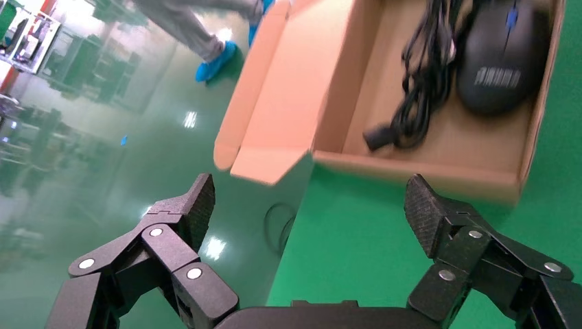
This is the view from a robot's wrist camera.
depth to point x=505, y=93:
246 millimeters
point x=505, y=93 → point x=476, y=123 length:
36 millimeters
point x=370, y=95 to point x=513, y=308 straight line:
290 millimeters
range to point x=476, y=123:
274 millimeters
